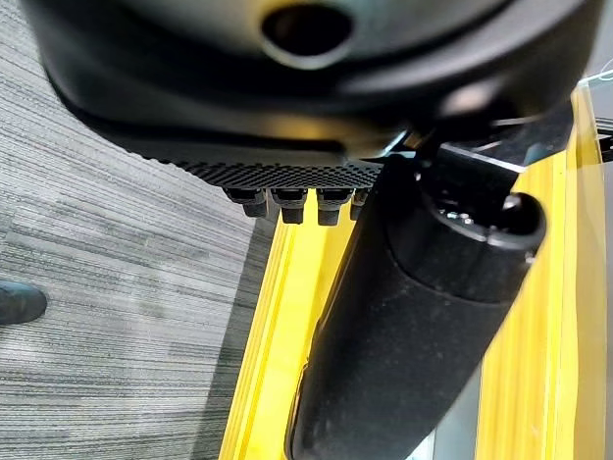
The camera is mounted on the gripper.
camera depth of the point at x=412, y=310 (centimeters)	7
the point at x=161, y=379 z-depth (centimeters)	58
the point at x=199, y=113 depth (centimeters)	6
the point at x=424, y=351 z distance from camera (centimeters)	7
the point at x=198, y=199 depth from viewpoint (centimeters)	66
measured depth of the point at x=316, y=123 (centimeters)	6
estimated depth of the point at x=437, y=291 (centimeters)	7
